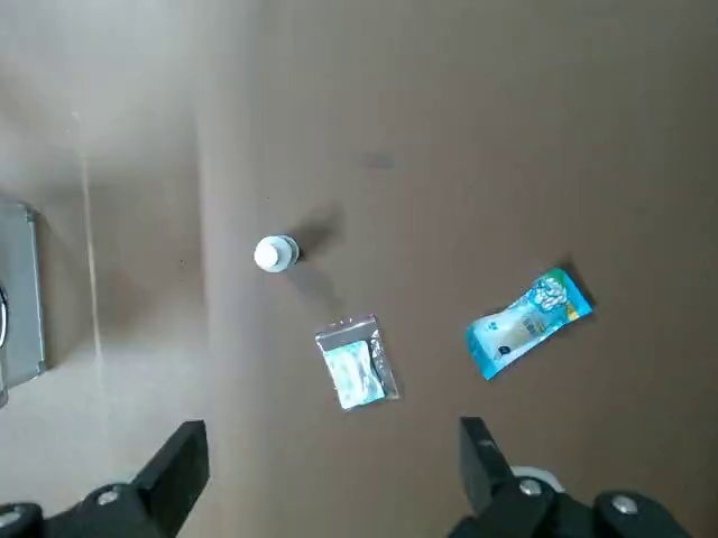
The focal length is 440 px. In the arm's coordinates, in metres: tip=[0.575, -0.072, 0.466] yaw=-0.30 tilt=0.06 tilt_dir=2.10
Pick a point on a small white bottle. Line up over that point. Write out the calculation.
Small white bottle: at (275, 253)
Spot straight below the gripper: (369, 284)
Gap right in the image ≈ -0.111 m
Gap up in the image ≈ 0.047 m
Image right, in the arm's axes = (cos(yaw), sin(yaw)) = (cos(-0.30), sin(-0.30)) = (0.955, -0.296)
Image up, in the arm's axes = (-sin(yaw), cos(yaw)) = (0.296, 0.955)
Move = gap right * image right + gap up * image up = -0.111 * (0.955, -0.296) + 0.047 * (0.296, 0.955) = (-0.092, 0.078) m
Goal = tip + move = (0.575, -0.072) + (-0.092, 0.078) = (0.483, 0.006) m
Distance to move = sqrt((-0.092)^2 + 0.078^2) = 0.121 m
Lined up already (within 0.02 m)? 0.121 >= 0.02, so no
